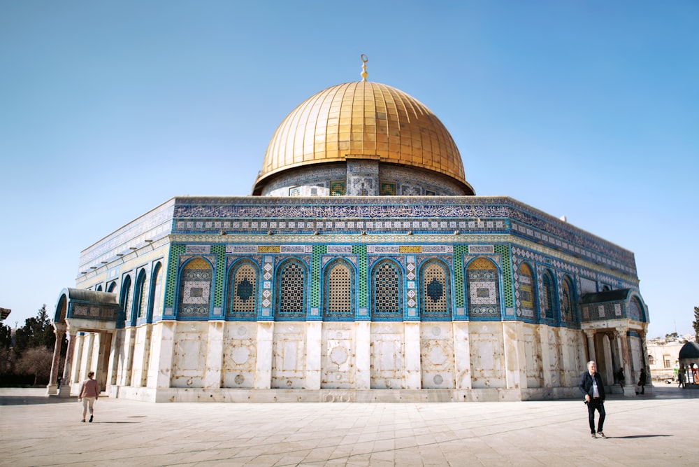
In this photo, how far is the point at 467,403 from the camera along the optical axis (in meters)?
14.2

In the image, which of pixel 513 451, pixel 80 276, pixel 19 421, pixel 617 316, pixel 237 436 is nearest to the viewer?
pixel 513 451

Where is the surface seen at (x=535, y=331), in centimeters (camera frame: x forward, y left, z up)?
(1648, -580, -306)

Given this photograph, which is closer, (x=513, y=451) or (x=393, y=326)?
(x=513, y=451)

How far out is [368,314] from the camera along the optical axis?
51.2ft

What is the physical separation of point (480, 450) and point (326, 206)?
11.0 metres

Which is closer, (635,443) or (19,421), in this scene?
(635,443)

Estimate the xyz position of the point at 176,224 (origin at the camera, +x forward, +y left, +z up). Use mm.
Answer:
(16406, 5378, 282)

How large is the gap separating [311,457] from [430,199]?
11754 mm

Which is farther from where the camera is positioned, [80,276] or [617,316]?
[80,276]

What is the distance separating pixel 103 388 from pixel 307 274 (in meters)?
8.73

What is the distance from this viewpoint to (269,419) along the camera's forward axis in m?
10.0

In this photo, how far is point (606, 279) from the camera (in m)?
21.2

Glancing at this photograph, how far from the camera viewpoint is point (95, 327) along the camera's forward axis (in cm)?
1747

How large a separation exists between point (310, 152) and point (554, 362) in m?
11.1

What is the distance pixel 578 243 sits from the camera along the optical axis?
19.7 meters

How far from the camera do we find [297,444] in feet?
22.2

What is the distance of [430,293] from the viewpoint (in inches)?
628

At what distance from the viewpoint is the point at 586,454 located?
6.07 m

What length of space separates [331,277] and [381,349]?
8.52 ft

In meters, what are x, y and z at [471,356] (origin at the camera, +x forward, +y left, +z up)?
(15.35, -3.55, -3.58)

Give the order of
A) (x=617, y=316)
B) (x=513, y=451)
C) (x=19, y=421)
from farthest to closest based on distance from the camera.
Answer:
(x=617, y=316), (x=19, y=421), (x=513, y=451)

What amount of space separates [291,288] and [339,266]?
1613mm
